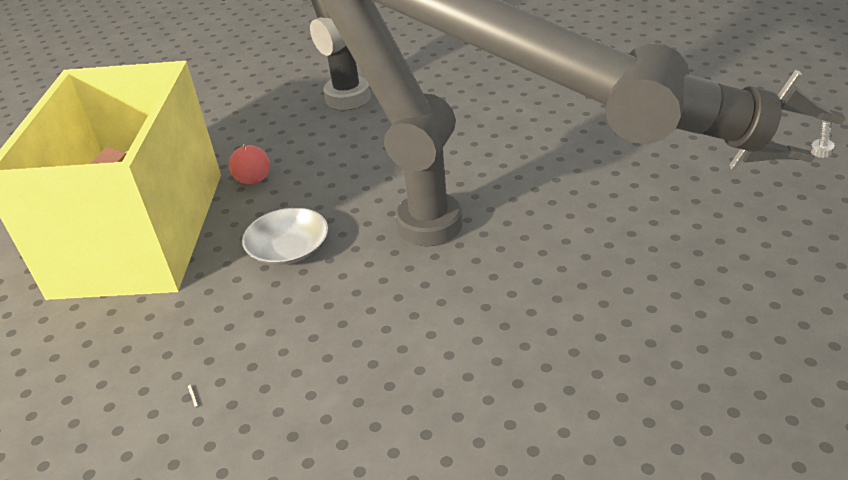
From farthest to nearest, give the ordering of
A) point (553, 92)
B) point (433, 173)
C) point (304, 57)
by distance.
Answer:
point (304, 57)
point (553, 92)
point (433, 173)

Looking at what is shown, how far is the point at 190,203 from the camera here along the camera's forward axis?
118.8cm

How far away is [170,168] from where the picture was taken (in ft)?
3.66

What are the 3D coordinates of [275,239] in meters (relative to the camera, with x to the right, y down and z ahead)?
(-0.231, -0.001, 1.185)

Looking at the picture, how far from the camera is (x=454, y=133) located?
1.39 m

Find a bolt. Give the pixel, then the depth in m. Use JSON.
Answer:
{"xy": [823, 143], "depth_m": 0.874}

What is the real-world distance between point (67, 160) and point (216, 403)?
19.89 inches

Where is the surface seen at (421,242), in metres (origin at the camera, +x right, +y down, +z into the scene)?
(-0.004, 0.004, 1.140)

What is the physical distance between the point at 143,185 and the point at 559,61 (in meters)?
0.57

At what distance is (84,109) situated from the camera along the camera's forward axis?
1.25 meters

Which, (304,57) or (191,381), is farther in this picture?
(304,57)

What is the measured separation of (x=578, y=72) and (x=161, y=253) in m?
0.62

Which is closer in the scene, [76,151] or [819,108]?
[819,108]

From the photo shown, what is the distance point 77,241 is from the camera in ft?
3.46

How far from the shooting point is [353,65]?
4.787 ft

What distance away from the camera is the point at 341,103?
1476 millimetres

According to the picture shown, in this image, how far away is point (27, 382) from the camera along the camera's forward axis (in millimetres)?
1000

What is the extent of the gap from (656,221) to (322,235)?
1.661 feet
